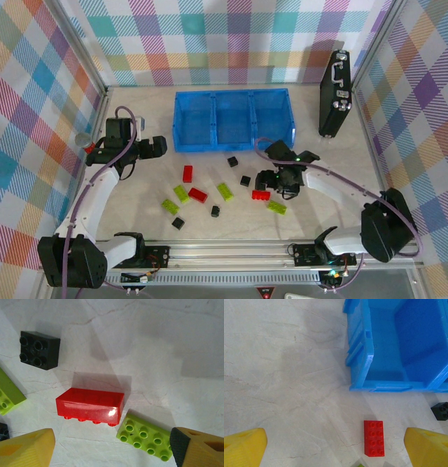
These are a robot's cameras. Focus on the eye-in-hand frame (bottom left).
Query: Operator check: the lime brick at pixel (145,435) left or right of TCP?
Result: Right for the lime brick at pixel (145,435).
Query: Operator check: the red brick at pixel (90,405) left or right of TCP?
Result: Left for the red brick at pixel (90,405).
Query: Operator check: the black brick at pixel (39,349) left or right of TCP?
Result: Left for the black brick at pixel (39,349).
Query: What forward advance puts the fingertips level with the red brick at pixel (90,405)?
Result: Estimated 3.7 cm.
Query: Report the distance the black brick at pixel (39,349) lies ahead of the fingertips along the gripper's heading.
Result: Roughly 6.3 cm ahead of the tips.
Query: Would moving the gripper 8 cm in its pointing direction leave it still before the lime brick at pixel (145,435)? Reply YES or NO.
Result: NO.
